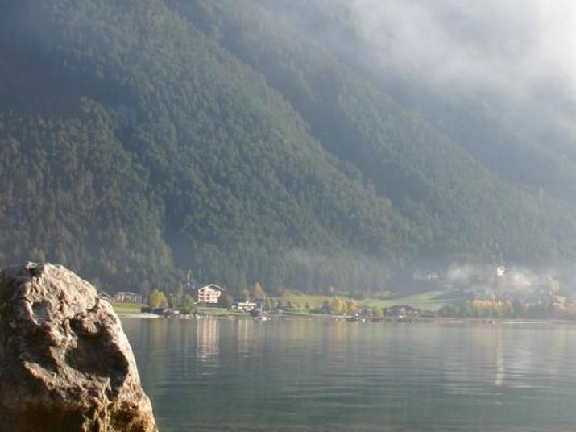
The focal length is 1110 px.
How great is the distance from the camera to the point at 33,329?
42037 mm

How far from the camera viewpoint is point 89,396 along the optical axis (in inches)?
1666

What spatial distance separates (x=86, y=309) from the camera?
44.6 metres

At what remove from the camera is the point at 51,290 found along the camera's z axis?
144 feet

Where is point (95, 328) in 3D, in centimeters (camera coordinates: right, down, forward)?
(-717, 419, 4385)

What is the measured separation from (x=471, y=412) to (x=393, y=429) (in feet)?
35.6

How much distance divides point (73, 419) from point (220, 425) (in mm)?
14510

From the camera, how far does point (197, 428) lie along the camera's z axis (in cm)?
5449

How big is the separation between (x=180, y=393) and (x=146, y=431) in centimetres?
2858

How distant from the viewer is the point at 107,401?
1681 inches

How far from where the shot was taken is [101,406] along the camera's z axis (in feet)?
139

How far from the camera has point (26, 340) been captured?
42.0 metres

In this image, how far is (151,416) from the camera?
4466 centimetres

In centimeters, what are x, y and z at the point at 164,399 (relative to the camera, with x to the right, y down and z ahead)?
(-714, 1081, 6887)

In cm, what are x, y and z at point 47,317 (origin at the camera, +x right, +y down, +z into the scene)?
(-872, 364, 4269)
